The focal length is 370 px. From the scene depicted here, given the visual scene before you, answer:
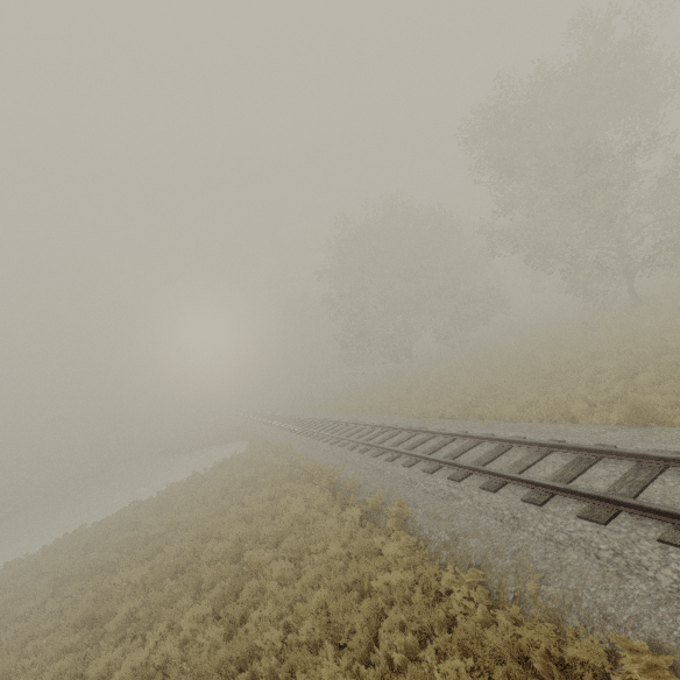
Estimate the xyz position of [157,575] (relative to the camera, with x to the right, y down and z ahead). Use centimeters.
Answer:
(-560, 725, 1189)

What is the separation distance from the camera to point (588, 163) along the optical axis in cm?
1796

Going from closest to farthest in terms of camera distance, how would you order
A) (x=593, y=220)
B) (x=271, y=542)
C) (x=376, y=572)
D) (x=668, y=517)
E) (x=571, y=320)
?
(x=668, y=517)
(x=376, y=572)
(x=271, y=542)
(x=593, y=220)
(x=571, y=320)

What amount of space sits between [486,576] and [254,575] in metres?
5.88

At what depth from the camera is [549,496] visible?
7152 millimetres

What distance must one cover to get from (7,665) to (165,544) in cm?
520

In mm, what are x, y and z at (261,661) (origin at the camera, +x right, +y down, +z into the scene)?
(-1314, 5416, 6510)

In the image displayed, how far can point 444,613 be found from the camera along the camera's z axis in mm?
6198

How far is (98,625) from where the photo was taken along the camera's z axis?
430 inches

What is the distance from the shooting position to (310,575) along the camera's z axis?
338 inches

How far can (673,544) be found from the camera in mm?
5017

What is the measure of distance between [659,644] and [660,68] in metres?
26.7

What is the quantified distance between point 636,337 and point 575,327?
8.73 meters

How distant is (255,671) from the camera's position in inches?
258

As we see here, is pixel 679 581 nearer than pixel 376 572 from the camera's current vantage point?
Yes

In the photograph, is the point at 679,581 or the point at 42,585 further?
the point at 42,585

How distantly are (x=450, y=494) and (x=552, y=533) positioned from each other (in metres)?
2.91

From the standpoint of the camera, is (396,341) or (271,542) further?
(396,341)

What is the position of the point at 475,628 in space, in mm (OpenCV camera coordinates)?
(1952, 4122, 5446)

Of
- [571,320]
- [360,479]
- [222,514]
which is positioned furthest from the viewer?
[571,320]

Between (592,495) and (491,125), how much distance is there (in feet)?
71.4

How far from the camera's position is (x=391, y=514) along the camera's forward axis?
9.21 m
